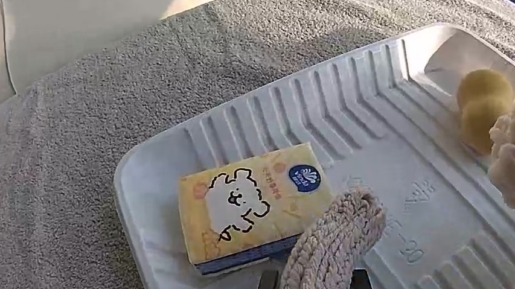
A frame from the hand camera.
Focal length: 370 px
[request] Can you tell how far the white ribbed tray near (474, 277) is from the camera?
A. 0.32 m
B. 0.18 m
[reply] B
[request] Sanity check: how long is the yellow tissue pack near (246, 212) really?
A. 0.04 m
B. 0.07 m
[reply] B
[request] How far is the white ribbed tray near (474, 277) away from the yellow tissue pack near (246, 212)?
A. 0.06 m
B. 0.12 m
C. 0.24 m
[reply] B
